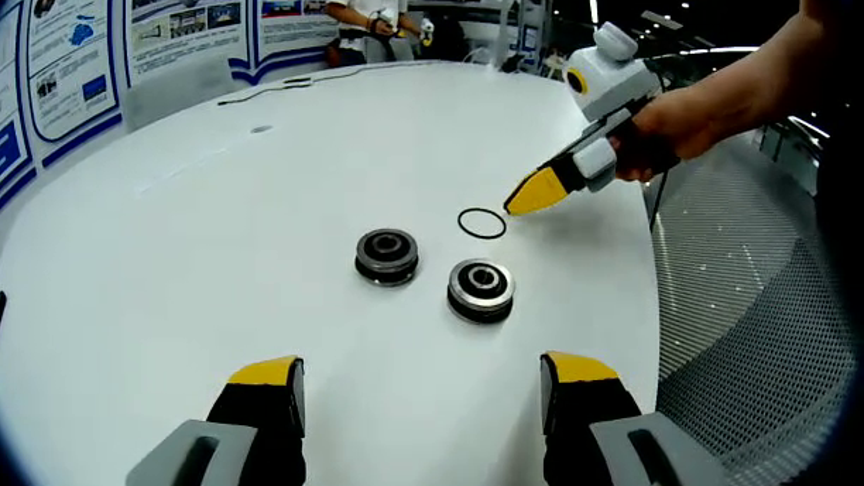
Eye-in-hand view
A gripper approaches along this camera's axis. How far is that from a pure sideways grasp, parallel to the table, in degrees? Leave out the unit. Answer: 40
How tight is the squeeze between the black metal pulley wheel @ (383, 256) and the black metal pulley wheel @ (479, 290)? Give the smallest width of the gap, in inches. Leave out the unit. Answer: 1.0
